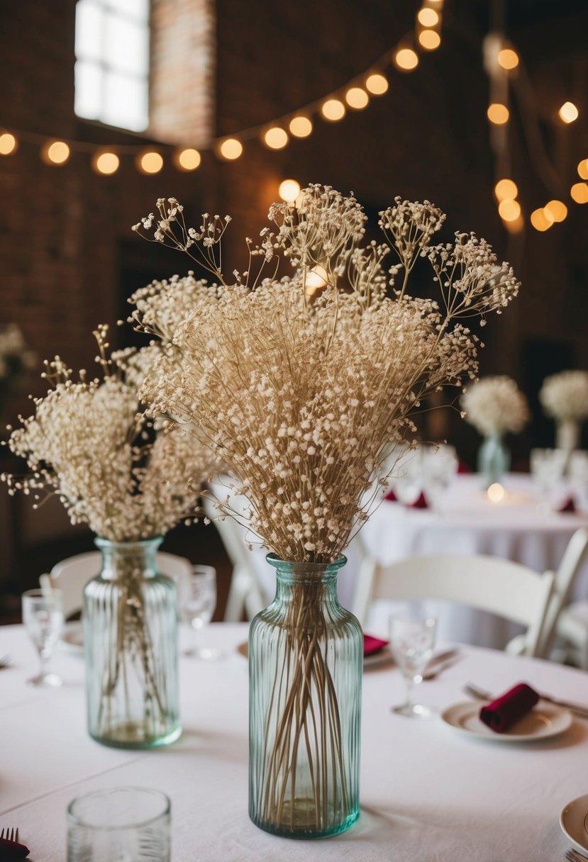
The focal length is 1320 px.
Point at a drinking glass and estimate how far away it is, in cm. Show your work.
Position in the image: (43, 629)
Edges: (41, 590), (47, 685)
Size in pixels = √((47 − 41)² + (685 − 590)²) = 95 px
True size ≈ 12.8 cm
Distance from the camera = focal length × true size / size in pixels = 1320 × 12.8 / 95 = 177.9 cm
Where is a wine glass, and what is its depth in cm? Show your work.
Position in the image: (412, 657)
Edges: (411, 717), (412, 617)
Size in pixels = √((412 − 411)² + (717 − 617)²) = 100 px
True size ≈ 12.8 cm
Distance from the camera = focal length × true size / size in pixels = 1320 × 12.8 / 100 = 169.0 cm
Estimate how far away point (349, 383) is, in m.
1.35
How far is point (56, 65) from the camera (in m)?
5.06
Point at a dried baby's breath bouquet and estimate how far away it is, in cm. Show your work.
Position in the image: (496, 406)
Edges: (462, 395), (529, 416)
Size in pixels = √((529 − 462)² + (416 − 395)²) = 70 px
True size ≈ 19.9 cm
Distance from the camera = focal length × true size / size in pixels = 1320 × 19.9 / 70 = 375.3 cm
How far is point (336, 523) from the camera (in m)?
1.35
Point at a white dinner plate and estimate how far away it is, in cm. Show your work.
Position in the image: (517, 731)
Edges: (443, 719), (571, 723)
Size in pixels = √((571 − 443)² + (723 − 719)²) = 128 px
True size ≈ 15.8 cm
Distance from the camera = focal length × true size / size in pixels = 1320 × 15.8 / 128 = 162.9 cm
